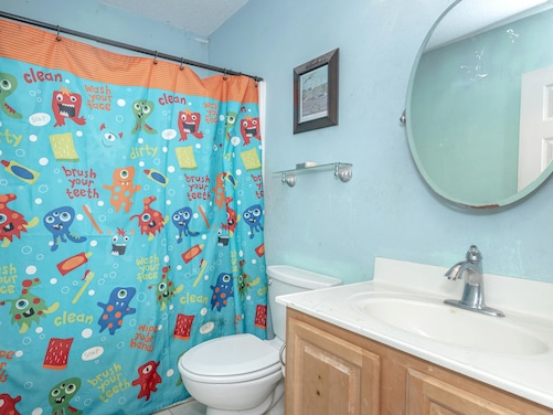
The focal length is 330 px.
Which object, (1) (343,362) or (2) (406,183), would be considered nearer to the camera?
(1) (343,362)

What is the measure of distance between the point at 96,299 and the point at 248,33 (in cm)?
182

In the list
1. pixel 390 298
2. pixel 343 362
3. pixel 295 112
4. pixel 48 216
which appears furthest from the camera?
pixel 295 112

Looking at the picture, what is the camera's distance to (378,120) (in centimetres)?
138

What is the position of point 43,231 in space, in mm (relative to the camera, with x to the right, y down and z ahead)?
(-1048, 107, 1392)

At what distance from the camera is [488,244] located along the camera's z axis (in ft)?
3.52

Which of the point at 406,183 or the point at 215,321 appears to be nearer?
the point at 406,183

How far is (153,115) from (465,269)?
1530 mm

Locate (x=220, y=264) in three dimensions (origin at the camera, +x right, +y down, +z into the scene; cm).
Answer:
(-34, 34, 192)

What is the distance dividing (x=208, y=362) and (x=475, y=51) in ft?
4.96

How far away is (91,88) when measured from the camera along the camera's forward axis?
4.93 ft

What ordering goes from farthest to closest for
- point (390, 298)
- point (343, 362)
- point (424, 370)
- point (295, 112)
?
point (295, 112) > point (390, 298) > point (343, 362) > point (424, 370)

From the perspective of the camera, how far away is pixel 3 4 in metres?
1.73

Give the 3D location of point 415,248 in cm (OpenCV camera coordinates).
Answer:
(50, 15, 125)

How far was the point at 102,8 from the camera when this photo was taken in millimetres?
2049

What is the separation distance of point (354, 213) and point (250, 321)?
0.96 meters

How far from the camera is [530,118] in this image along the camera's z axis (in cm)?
100

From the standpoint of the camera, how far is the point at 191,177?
5.90 ft

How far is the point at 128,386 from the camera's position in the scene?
1.63 m

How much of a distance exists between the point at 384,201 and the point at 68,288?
1455 mm

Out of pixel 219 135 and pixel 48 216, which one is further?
pixel 219 135

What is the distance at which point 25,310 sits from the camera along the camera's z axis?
1.36 metres

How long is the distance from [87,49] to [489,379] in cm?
190
